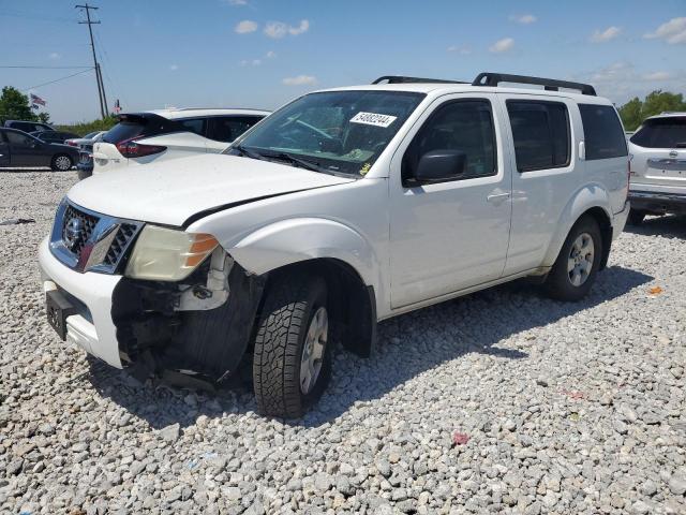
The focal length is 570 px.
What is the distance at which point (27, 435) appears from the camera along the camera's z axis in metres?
2.95

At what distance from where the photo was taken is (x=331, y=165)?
3453mm

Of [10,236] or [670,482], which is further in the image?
[10,236]

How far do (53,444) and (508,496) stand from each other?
227 centimetres

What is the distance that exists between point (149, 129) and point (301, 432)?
592cm

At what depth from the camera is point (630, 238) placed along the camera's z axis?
8273mm

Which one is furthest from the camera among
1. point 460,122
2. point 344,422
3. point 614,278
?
point 614,278

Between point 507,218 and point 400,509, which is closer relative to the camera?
point 400,509

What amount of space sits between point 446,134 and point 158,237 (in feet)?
6.72

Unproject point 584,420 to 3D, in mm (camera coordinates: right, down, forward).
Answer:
(1389, 933, 3250)

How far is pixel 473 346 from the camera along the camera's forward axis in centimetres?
419

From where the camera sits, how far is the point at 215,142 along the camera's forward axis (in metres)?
7.94

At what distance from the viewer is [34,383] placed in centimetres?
345

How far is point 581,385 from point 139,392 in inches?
109

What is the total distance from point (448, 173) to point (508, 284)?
252cm

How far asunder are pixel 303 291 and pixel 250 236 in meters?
0.45

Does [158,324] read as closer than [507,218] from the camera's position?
Yes

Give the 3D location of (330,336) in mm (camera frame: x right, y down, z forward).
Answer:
(-89, 570, 4094)

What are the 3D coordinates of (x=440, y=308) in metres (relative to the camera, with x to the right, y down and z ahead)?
(0.84, 0.44, 4.89)

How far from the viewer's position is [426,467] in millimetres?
2793

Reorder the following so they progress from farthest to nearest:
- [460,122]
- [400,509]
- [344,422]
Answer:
1. [460,122]
2. [344,422]
3. [400,509]

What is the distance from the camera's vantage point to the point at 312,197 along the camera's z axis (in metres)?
3.04

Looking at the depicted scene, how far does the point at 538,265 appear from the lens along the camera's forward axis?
4.74 m
